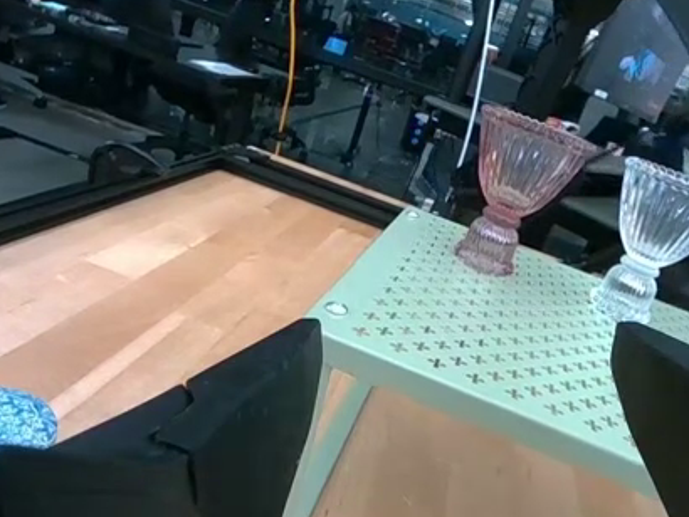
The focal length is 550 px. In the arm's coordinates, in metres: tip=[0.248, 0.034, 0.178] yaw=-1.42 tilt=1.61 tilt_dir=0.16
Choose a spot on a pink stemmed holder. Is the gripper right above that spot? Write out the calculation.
Pink stemmed holder: pixel (531, 158)
Where the gripper would land: below the image
Gap right in the image ≈ 0.047 m
Gap up in the image ≈ 0.195 m
Image right, in the arm's axes = (cos(yaw), sin(yaw)) = (cos(-1.42), sin(-1.42)) = (0.150, -0.989)
Image up, in the arm's axes = (-sin(yaw), cos(yaw)) = (0.989, 0.150)
Move = gap right * image right + gap up * image up = 0.047 * (0.150, -0.989) + 0.195 * (0.989, 0.150) = (0.200, -0.017) m
New position = tip + move = (0.248, 0.034) + (0.200, -0.017) = (0.448, 0.017) m
Distance to move = sqrt(0.200^2 + (-0.017)^2) = 0.201 m
Lined up (within 0.02 m)? 0.201 >= 0.02, so no
